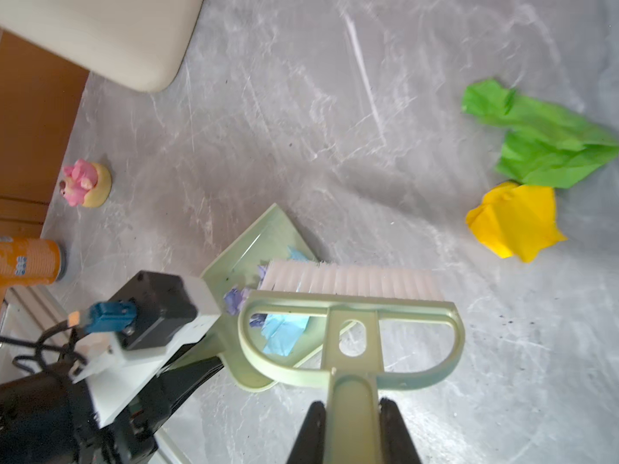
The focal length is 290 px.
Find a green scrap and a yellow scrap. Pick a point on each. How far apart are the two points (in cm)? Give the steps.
Green scrap: at (544, 143), depth ~ 19.8 cm
Yellow scrap: at (513, 222), depth ~ 20.0 cm
Gap in the image plane ~ 5.4 cm
Depth gap = 20.0 - 19.8 = 0.2 cm
Straight-line distance = sqrt(gap in the image plane**2 + depth gap**2) = sqrt(5.4**2 + 0.2**2) = 5.4 cm
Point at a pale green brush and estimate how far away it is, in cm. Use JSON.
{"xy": [343, 304], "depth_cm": 11.2}
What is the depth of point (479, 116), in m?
0.220
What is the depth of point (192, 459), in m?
0.326
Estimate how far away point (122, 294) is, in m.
0.158
